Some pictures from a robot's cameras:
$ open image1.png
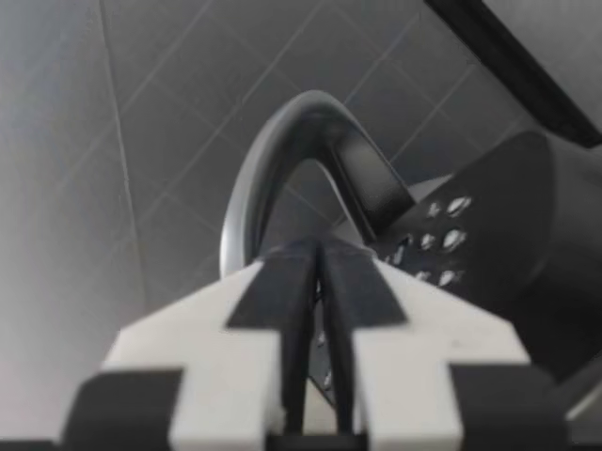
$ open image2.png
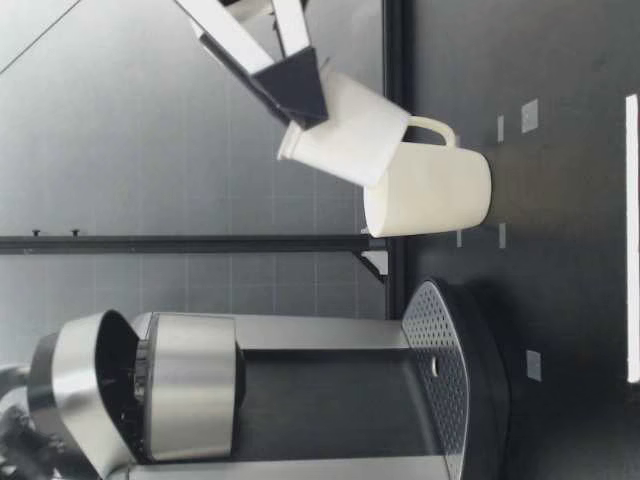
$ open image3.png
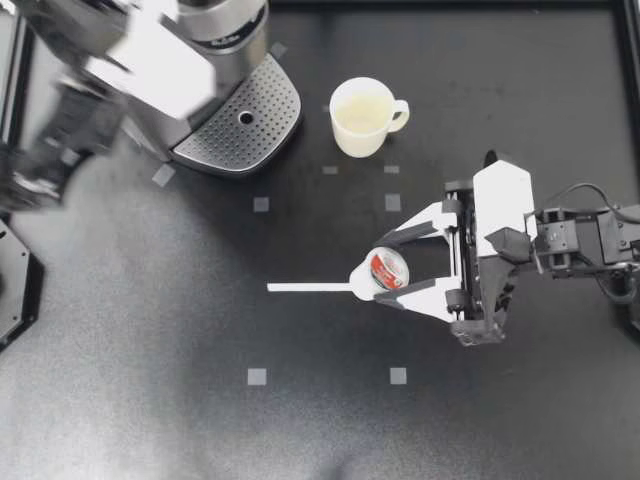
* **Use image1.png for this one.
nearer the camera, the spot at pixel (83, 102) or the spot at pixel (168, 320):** the spot at pixel (168, 320)
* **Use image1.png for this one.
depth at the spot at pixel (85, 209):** 13 inches
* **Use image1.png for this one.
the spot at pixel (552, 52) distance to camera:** 14 inches
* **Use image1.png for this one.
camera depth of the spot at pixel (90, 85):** 13 inches
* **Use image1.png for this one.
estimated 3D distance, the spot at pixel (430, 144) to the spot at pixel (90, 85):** 8 inches
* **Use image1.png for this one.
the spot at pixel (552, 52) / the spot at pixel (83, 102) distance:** 11 inches
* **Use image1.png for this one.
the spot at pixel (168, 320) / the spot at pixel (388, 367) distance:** 1 inch
